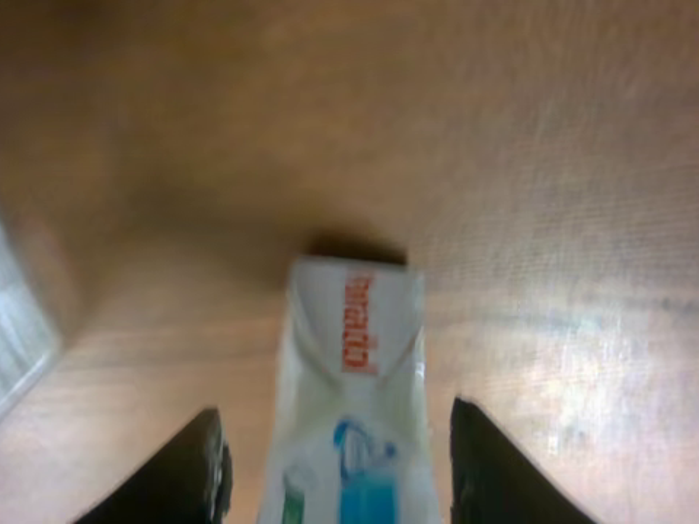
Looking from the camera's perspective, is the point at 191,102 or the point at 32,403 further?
the point at 32,403

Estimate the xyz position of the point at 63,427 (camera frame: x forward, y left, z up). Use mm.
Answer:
(228, 144, -83)

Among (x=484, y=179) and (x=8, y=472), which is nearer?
(x=484, y=179)

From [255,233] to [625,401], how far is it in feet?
0.595

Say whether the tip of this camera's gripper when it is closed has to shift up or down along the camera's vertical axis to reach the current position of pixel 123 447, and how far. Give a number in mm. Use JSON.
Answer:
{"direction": "down", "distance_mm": 60}

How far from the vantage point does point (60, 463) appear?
0.775 ft

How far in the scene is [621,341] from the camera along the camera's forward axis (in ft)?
0.687

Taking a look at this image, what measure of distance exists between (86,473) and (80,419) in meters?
0.036

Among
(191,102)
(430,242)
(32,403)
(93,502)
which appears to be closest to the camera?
(191,102)

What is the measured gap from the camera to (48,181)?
0.598 ft

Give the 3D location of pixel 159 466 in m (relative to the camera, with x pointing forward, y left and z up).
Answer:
(0.067, 0.028, -0.030)

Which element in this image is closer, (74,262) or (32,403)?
(74,262)

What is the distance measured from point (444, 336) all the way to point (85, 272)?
15.9 cm

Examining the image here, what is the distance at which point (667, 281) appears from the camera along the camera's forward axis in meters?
0.200

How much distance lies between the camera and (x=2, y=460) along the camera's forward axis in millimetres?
236

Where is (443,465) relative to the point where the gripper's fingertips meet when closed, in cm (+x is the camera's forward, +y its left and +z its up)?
(14.1, -5.3, -6.5)

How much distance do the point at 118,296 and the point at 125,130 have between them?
7.2cm

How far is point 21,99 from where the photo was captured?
171 millimetres

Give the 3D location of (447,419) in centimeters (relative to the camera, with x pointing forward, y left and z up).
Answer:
(22.4, -4.6, -7.4)

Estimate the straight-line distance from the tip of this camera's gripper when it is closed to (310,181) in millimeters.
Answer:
111

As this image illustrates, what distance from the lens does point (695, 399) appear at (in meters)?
0.221

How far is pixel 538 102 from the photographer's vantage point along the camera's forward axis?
0.174 m

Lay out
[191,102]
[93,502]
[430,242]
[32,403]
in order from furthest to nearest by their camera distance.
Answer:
[93,502] → [32,403] → [430,242] → [191,102]

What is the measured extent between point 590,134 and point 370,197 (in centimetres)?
8.3

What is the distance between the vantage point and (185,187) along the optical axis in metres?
0.184

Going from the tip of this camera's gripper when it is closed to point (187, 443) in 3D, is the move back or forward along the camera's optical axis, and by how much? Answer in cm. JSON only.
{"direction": "back", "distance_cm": 2.0}

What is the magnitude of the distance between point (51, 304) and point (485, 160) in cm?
19.4
